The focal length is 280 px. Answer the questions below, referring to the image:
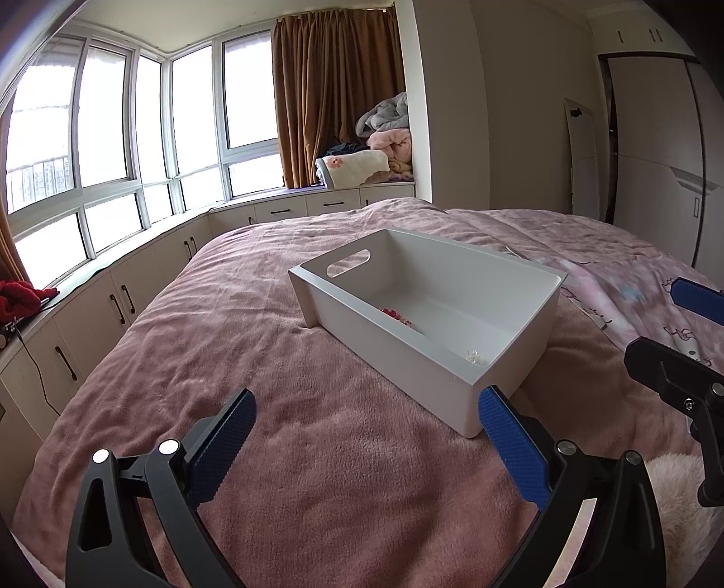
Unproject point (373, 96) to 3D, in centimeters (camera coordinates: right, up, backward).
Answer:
(7.1, 179.6, -180.0)

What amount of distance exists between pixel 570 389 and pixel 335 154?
1878 mm

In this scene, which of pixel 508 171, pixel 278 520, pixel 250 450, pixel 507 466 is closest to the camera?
pixel 507 466

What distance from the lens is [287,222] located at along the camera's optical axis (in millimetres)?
880

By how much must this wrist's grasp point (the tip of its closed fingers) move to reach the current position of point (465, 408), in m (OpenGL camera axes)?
(0.078, -0.039, -0.065)

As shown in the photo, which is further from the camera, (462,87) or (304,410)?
(462,87)

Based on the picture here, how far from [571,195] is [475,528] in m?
2.296

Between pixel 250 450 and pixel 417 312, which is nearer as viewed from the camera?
pixel 250 450

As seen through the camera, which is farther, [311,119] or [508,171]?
[311,119]

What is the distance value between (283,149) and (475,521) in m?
2.398

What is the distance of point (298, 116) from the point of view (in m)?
1.743

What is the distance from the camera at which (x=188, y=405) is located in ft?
0.881

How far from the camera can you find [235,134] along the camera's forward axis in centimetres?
187.8

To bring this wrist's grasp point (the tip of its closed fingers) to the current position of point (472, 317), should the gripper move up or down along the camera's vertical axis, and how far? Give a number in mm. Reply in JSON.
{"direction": "up", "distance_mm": 28}

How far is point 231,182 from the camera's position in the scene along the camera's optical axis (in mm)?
2095

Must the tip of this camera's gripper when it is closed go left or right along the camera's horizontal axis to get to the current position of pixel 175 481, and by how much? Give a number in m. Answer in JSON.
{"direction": "left", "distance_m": 0.048}

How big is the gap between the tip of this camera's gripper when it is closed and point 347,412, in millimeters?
151

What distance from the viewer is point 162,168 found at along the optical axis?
1790mm

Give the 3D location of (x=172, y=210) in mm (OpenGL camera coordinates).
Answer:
(-1819, 963, -2042)

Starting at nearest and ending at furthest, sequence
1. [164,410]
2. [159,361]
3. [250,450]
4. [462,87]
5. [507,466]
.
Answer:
[507,466] → [250,450] → [164,410] → [159,361] → [462,87]

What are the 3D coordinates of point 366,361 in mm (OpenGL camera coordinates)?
(2, -57, -321)

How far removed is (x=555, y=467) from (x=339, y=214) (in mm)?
937

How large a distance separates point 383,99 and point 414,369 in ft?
7.871

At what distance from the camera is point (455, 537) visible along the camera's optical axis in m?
0.147

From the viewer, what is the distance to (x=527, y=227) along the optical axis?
792 mm

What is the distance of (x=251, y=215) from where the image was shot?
1.693 meters

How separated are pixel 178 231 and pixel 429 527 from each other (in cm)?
167.9
